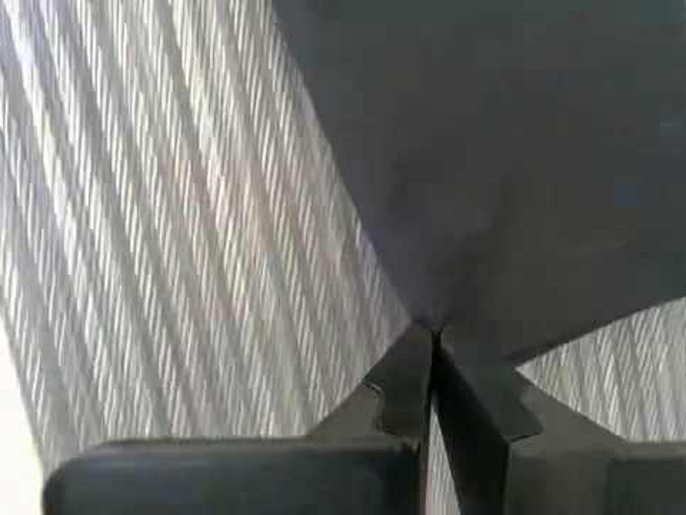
**Question:** If I'm looking through this camera, how far away is point (319,325)? Round it. Don't use digits.
**Answer:** Five inches.

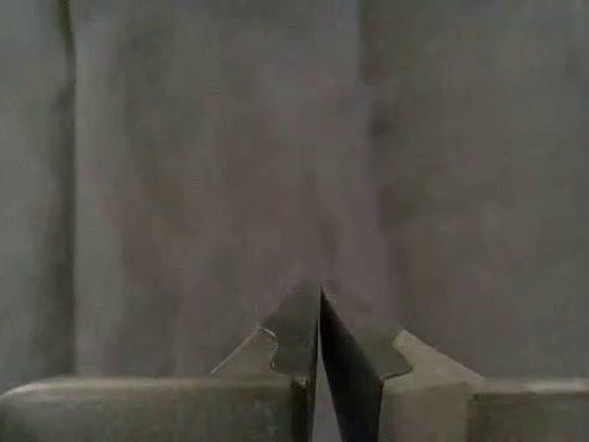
**Question:** If I'm looking through this camera, how far away is point (103,269)? Round it. Don't use digits.
**Answer:** Six inches.

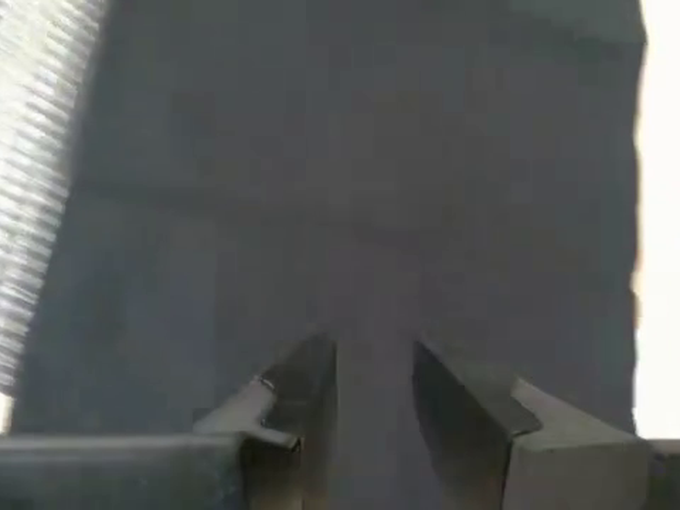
**Question:** If I'm looking through this camera, how far away is point (434,323)? Round it. Don't use digits.
**Answer:** Seven inches.

